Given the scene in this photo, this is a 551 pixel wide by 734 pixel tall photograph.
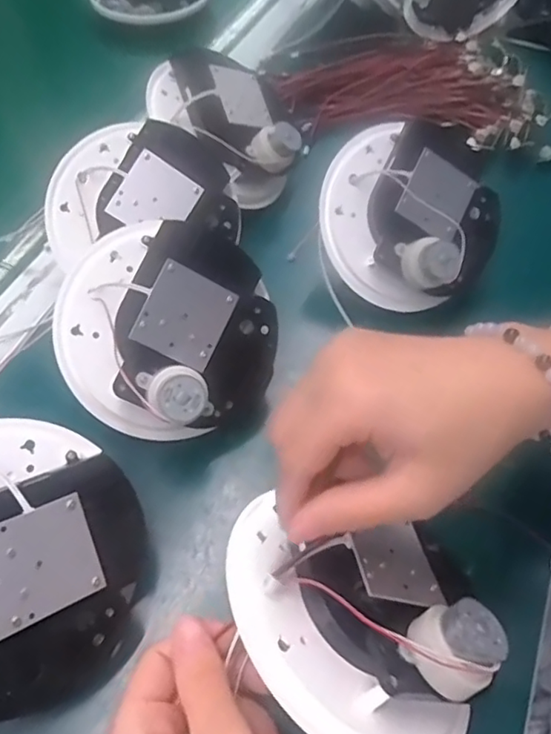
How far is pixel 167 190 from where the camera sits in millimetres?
360

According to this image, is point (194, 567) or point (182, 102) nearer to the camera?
point (194, 567)

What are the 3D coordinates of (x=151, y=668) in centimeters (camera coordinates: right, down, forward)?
(-4.9, 11.8, 22.7)

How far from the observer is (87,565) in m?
0.255

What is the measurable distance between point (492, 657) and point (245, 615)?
0.304ft

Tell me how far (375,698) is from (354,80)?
490 mm

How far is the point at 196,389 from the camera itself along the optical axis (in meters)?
0.299

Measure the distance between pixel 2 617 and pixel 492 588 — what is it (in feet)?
0.778

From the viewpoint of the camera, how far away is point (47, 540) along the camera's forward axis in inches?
9.71

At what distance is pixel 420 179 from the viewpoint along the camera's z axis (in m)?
0.364

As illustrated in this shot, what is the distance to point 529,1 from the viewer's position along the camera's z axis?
630mm

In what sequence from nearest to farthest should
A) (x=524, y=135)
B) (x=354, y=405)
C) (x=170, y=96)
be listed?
1. (x=354, y=405)
2. (x=170, y=96)
3. (x=524, y=135)

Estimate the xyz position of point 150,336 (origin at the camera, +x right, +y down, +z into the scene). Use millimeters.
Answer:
(-67, -17, 305)

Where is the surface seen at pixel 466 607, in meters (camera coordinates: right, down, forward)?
(0.075, 0.094, 0.227)

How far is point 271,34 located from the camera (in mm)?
755

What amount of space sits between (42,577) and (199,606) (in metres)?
0.086

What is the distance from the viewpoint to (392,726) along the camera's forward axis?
0.715ft

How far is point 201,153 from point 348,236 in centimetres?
11.2

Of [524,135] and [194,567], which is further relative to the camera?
[524,135]

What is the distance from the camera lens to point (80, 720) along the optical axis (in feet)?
0.882

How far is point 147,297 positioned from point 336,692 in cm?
20.3

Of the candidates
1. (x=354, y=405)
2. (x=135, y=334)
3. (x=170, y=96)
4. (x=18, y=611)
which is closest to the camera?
(x=354, y=405)
